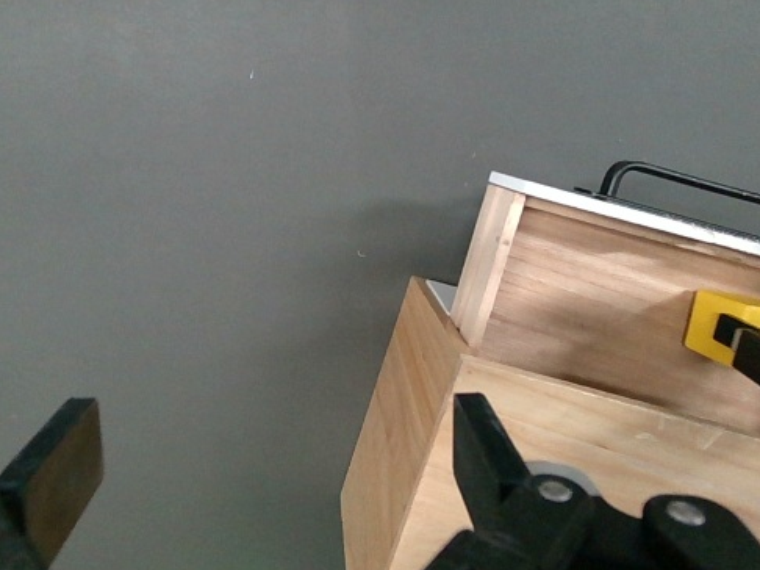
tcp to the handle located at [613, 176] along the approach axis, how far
around 0.288 m
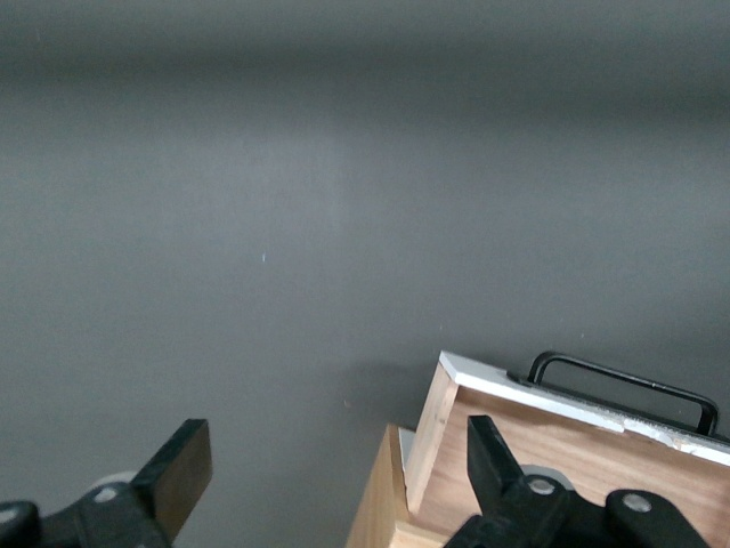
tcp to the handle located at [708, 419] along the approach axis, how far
around 0.226 m
